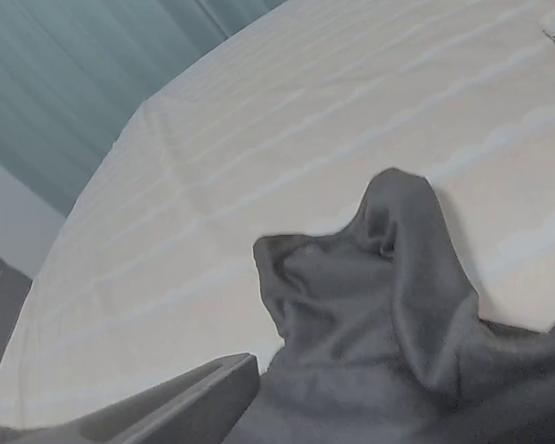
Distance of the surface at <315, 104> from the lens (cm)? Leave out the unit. 37.6
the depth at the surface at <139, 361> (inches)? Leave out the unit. 12.5
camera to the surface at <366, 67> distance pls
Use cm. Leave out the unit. 35.7
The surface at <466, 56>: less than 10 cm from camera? no
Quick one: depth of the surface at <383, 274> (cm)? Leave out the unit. 18.1
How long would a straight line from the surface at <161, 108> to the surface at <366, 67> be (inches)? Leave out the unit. 29.2
